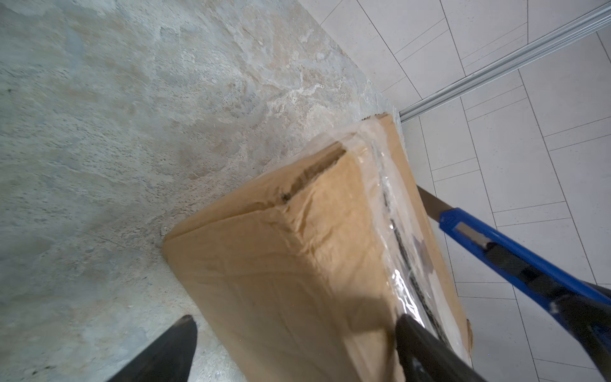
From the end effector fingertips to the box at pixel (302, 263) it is 1.6 inches.
